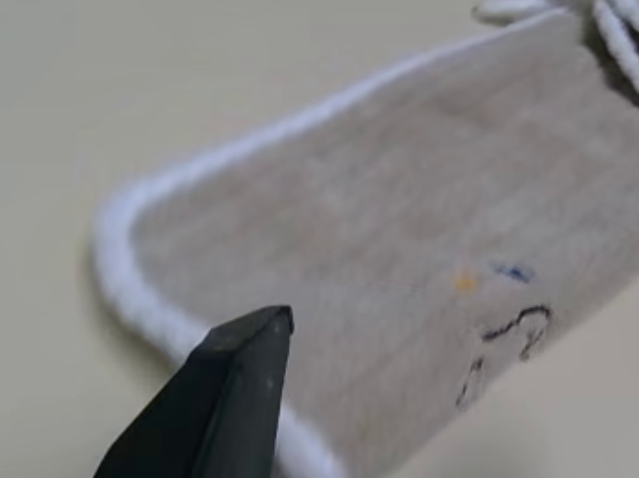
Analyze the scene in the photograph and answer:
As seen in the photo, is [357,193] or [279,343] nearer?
[279,343]

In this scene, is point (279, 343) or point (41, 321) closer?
point (279, 343)

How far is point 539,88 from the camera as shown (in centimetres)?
29.9

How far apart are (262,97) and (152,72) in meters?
0.041

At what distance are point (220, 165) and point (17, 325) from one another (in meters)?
0.078

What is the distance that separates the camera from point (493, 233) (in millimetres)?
249

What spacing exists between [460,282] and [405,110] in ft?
0.258

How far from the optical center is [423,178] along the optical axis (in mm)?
260

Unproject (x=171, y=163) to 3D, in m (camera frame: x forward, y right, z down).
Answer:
(0.256, -0.049, -0.025)

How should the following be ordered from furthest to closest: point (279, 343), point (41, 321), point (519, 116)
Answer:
point (519, 116)
point (41, 321)
point (279, 343)

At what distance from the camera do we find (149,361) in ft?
0.685

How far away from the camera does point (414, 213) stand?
250 millimetres

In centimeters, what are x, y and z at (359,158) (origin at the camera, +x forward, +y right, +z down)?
(26.1, 1.5, -2.9)

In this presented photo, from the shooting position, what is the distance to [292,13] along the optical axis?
32.4cm

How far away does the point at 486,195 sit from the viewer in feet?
0.855

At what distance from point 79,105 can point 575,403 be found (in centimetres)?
19.8

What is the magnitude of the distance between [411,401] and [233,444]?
0.391 feet

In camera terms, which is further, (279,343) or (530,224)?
(530,224)

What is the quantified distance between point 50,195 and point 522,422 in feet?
0.535

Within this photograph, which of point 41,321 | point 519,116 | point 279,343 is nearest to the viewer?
point 279,343

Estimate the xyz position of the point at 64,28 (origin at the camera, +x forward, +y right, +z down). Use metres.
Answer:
(0.295, -0.096, -0.080)

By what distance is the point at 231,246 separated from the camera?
232 mm

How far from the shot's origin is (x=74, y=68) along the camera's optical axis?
0.280 m
